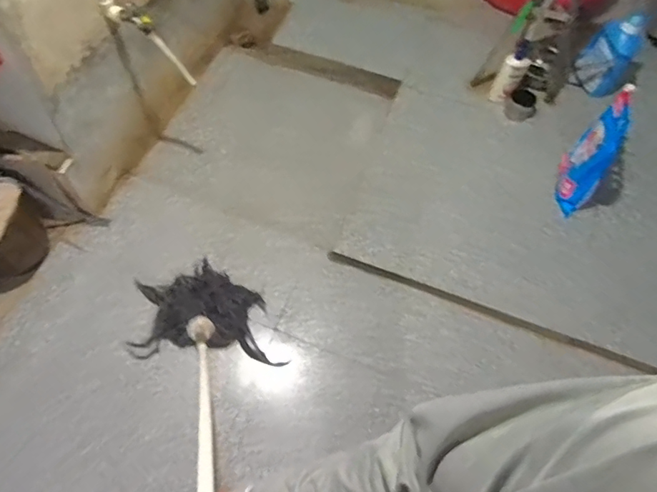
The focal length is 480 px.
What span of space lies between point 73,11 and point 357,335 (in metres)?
1.207

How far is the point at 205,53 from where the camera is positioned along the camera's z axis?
6.620 feet

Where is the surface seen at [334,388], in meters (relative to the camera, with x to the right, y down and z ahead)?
(0.016, 0.427, 1.424)

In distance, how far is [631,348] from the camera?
1.701m

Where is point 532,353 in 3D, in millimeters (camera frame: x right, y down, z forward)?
(627, 336, 1539)

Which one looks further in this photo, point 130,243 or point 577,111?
point 577,111

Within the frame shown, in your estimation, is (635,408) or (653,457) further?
(635,408)

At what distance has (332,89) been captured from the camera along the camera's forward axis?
2.057 m

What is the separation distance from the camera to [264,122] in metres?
1.961

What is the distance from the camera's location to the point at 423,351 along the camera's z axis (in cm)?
151.8

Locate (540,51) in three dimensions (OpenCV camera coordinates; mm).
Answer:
(846, -784, 2062)

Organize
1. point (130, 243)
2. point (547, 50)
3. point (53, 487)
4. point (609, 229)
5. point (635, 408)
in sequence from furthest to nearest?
point (547, 50) → point (609, 229) → point (130, 243) → point (53, 487) → point (635, 408)

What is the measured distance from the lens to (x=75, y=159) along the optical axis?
4.638ft

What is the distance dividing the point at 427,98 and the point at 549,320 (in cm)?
96.2

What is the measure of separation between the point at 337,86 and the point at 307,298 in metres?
0.981

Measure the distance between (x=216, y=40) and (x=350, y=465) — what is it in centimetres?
198.0

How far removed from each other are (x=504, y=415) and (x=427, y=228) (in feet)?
4.736

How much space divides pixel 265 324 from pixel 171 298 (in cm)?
31.1

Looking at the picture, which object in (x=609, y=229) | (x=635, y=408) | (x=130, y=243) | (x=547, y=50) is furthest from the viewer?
(x=547, y=50)

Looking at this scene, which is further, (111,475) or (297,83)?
(297,83)

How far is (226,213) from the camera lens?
5.488 ft

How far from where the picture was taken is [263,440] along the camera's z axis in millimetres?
1354

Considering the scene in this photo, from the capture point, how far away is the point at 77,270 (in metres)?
1.519
